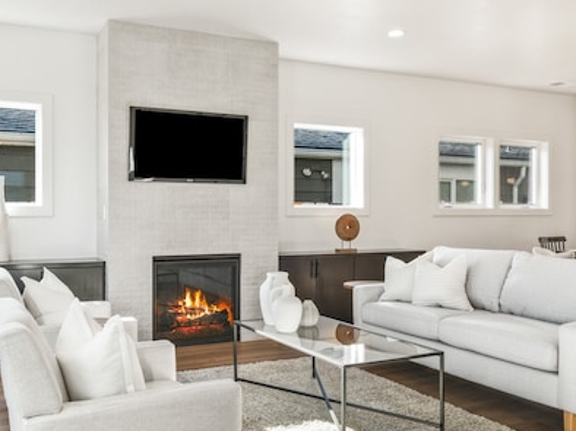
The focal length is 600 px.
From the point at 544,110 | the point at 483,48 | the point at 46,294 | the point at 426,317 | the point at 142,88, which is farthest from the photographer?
the point at 544,110

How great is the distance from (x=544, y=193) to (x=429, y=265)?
14.1 feet

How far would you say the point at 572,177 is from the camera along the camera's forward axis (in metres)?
8.42

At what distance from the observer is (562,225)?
8.34 meters

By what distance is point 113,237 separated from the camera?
497cm

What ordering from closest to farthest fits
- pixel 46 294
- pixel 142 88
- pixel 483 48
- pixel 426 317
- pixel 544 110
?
1. pixel 46 294
2. pixel 426 317
3. pixel 142 88
4. pixel 483 48
5. pixel 544 110

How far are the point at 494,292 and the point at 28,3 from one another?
4.13m

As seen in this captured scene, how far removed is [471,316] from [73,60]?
13.0 feet

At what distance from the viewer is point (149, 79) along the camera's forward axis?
5.12 metres

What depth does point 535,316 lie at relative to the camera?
13.3 feet

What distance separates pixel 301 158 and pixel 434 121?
1.86 m

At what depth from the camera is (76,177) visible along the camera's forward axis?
17.4 feet

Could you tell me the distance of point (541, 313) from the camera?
4.01 meters

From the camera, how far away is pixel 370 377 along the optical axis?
419 centimetres

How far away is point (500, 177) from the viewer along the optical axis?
7944mm

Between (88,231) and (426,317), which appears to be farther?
(88,231)

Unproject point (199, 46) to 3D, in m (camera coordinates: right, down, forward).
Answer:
(-0.80, -1.52, 5.34)

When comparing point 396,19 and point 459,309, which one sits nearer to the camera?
point 459,309

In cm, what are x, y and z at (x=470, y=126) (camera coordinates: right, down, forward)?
(223, -110, 759)

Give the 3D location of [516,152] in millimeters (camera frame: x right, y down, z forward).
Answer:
(2993, -822, 8128)

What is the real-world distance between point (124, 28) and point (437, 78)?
12.9 ft

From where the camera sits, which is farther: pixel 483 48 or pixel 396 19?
pixel 483 48

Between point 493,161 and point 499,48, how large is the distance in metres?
1.98
